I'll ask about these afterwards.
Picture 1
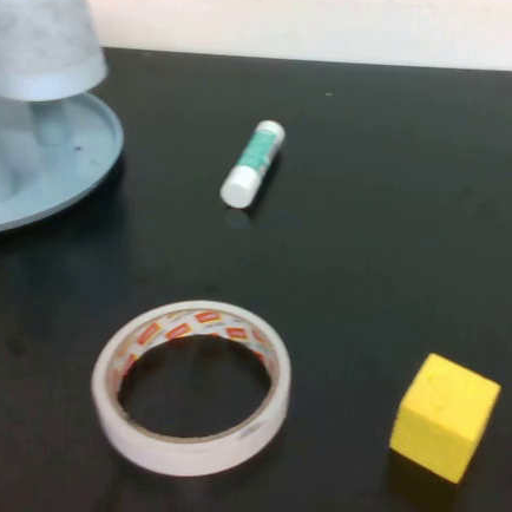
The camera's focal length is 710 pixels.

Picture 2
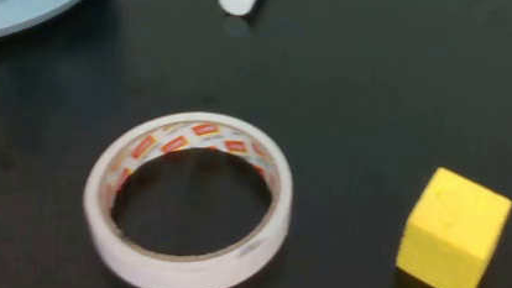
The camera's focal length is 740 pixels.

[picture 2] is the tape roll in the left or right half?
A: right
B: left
B
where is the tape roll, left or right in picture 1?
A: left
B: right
A
